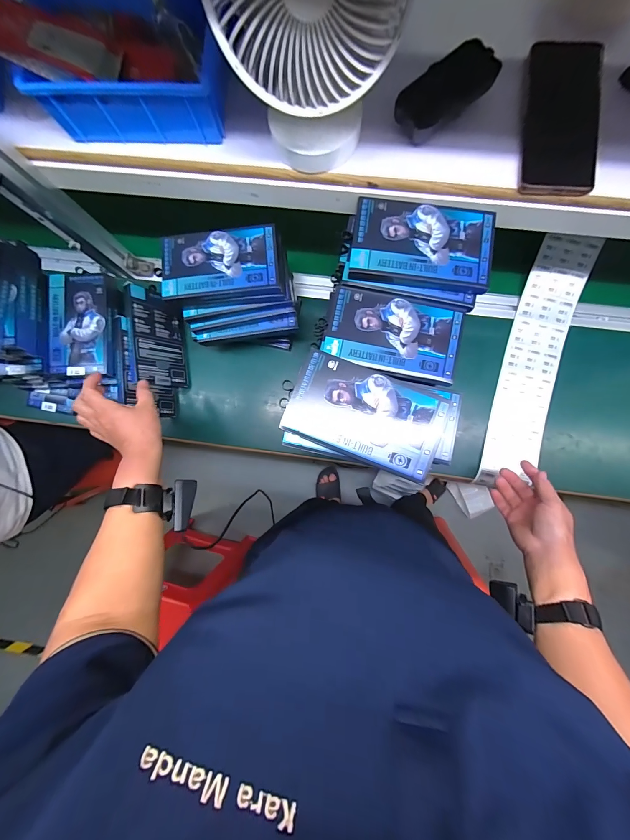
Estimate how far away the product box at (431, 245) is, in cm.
36.7
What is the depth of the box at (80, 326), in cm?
50.1
